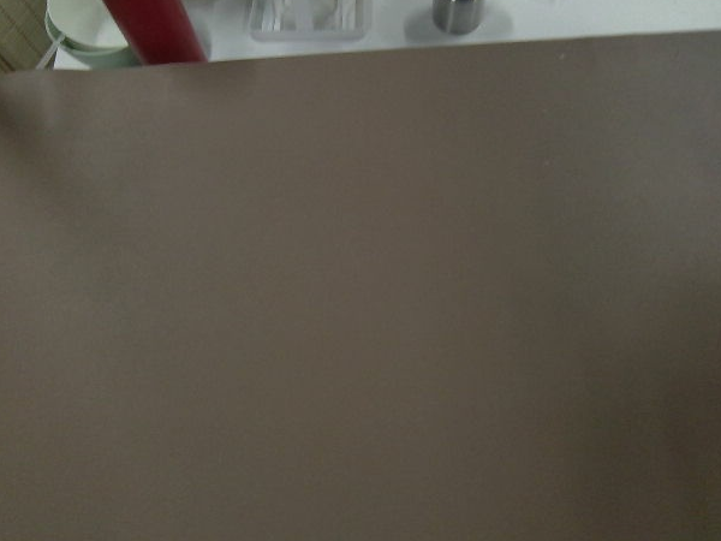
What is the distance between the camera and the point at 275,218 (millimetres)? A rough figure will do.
432 millimeters.
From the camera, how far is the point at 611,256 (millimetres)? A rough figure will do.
402 millimeters.
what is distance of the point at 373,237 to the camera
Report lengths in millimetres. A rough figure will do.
420 millimeters.
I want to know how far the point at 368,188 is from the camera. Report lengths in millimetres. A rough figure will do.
436 millimeters.
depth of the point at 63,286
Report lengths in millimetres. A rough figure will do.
422 millimeters.
